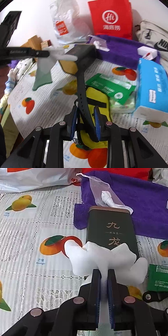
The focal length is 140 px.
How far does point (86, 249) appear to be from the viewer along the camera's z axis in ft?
0.419

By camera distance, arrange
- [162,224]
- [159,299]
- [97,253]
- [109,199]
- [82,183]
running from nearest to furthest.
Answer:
[97,253]
[159,299]
[162,224]
[109,199]
[82,183]

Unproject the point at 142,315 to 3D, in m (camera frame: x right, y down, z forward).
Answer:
(0.031, 0.035, 0.064)

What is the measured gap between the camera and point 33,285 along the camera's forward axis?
0.713ft

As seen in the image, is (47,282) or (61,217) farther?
(61,217)

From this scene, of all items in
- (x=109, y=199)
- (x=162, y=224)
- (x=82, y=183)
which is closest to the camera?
(x=162, y=224)

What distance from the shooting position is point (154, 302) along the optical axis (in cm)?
20.6

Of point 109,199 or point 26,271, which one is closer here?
point 26,271

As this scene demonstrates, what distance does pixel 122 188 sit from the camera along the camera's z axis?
0.382 m

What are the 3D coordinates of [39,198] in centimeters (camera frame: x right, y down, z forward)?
(-12.5, -13.9, 33.5)

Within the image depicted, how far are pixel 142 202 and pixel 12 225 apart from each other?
0.348 m

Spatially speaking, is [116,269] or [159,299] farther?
[159,299]

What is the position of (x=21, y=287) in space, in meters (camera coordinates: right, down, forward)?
(-0.108, 0.061, 0.213)

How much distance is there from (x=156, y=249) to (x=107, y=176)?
0.854ft

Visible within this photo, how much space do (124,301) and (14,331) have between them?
6.6cm

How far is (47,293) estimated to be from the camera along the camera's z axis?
0.212m

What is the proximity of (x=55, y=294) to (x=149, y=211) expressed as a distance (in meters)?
0.308

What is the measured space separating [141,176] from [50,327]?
464 millimetres

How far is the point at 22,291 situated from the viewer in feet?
0.686

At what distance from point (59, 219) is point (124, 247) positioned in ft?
0.646

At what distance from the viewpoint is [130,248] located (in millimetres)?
190

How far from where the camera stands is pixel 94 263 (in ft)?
0.393

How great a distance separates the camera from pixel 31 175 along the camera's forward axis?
0.947 feet
